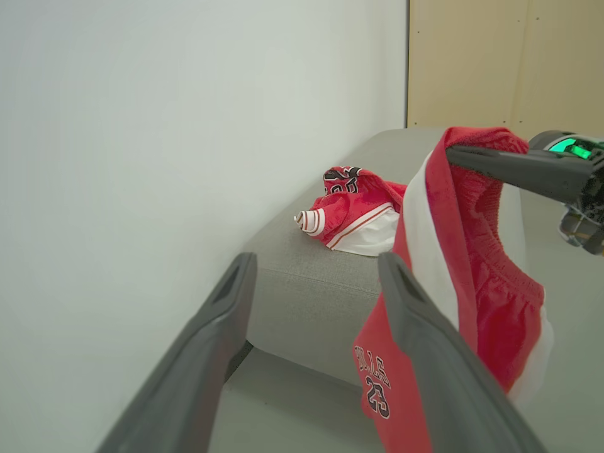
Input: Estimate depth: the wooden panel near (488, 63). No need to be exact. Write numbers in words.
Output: fifty-seven inches
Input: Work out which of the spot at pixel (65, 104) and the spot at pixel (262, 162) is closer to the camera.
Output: the spot at pixel (65, 104)
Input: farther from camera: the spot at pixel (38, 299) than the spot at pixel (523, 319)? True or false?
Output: true
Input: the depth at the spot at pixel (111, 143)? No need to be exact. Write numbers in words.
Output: eighteen inches
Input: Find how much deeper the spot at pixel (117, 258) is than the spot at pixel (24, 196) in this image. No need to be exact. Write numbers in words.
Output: four inches
